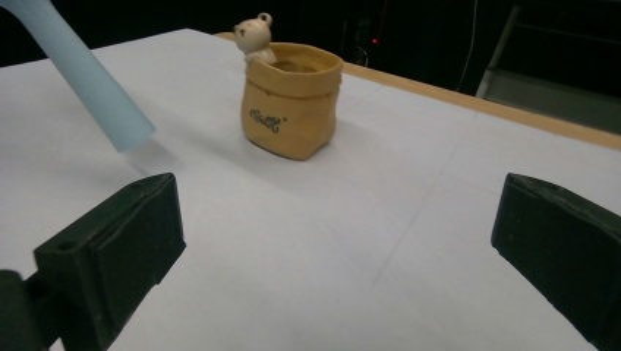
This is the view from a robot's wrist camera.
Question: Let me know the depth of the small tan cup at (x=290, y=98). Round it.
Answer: Somewhere near 9in.

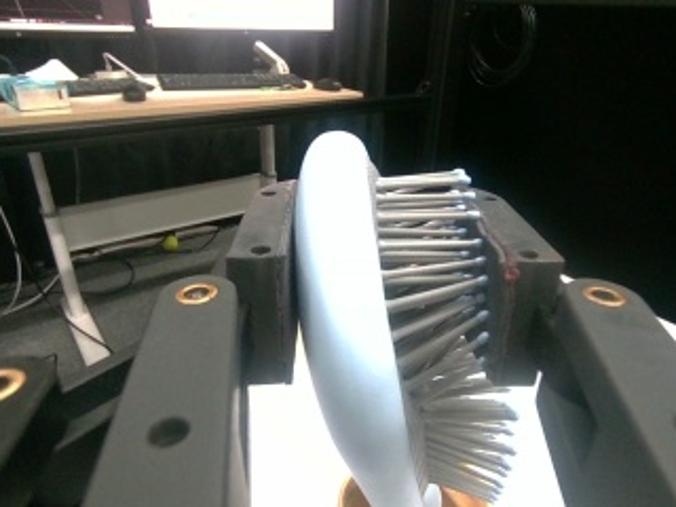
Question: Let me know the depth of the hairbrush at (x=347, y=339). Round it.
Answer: Somewhere near 3in.

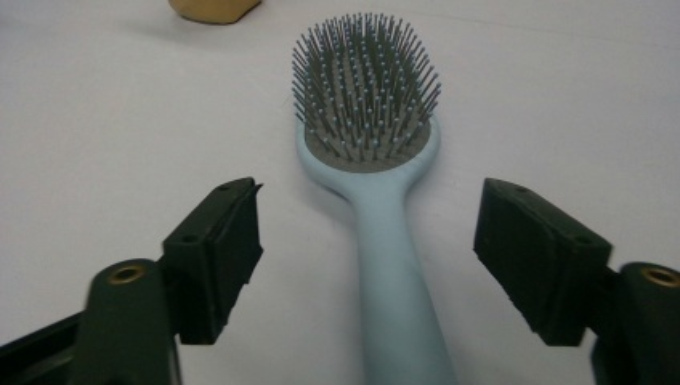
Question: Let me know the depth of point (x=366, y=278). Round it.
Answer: Somewhere near 5in.

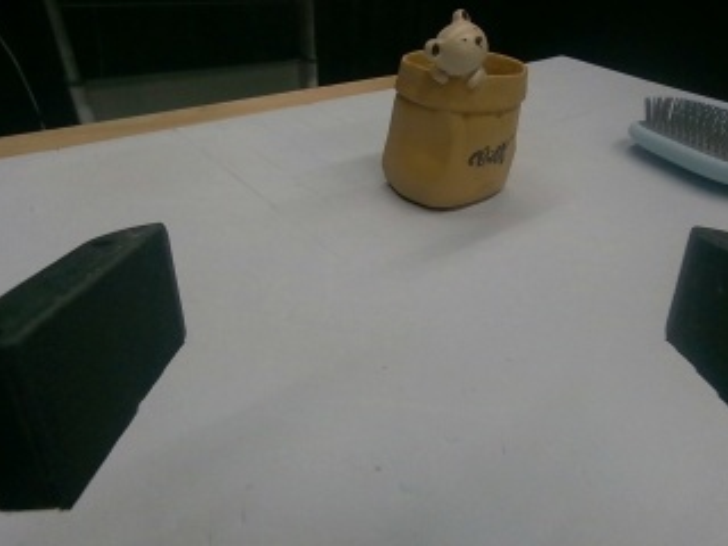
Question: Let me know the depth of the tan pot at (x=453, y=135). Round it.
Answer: Somewhere near 11in.

